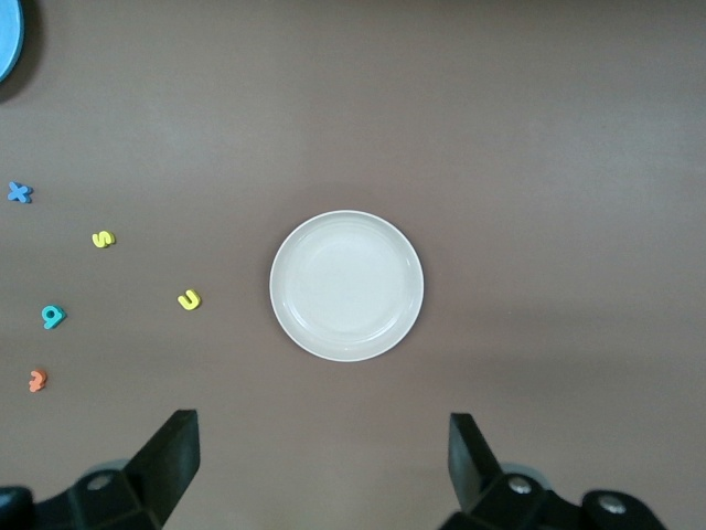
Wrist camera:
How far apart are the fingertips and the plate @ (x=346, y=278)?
My estimate: 40.9 cm.
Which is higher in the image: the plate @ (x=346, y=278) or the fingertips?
In the image, the plate @ (x=346, y=278) appears higher than the fingertips.
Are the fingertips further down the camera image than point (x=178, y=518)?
No.
